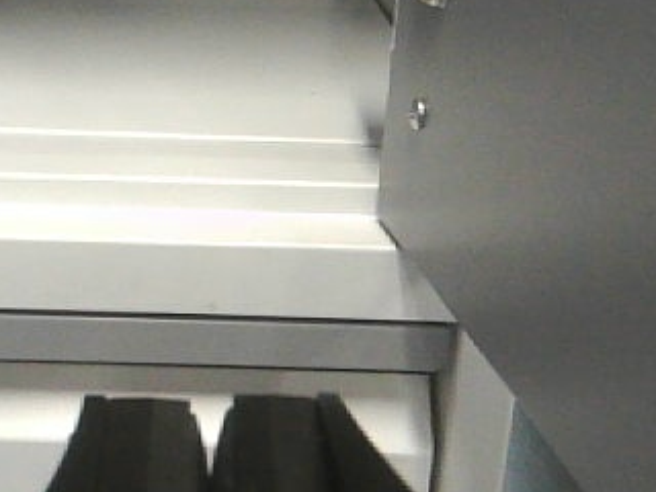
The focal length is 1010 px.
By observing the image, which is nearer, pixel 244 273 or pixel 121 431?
pixel 121 431

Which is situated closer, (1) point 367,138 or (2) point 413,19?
(2) point 413,19

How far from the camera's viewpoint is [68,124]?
1.231 ft

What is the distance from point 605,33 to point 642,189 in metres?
0.033

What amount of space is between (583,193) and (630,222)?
17mm

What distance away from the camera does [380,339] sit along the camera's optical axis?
1.050 feet

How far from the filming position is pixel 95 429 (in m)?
0.099

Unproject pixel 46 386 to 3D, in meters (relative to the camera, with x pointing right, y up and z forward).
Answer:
(-0.088, -0.044, 0.311)

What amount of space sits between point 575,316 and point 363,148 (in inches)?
6.78

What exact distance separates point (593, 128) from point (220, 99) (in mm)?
238

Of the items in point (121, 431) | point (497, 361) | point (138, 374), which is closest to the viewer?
point (121, 431)

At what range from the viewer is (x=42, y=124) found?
0.373 metres

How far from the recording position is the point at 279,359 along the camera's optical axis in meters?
0.318

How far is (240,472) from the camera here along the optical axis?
3.65 inches

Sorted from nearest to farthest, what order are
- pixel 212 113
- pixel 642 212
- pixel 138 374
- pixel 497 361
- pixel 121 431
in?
1. pixel 121 431
2. pixel 642 212
3. pixel 497 361
4. pixel 138 374
5. pixel 212 113

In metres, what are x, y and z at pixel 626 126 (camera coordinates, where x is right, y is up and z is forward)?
(0.055, 0.023, 0.196)

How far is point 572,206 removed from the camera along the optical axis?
215 millimetres

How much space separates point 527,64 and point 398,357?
0.392 feet

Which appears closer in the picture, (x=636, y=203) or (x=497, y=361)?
(x=636, y=203)

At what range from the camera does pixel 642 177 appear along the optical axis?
192mm

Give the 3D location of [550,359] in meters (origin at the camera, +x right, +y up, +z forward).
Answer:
(0.046, -0.024, 0.223)

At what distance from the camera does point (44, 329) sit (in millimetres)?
302

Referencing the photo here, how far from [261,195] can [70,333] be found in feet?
0.243
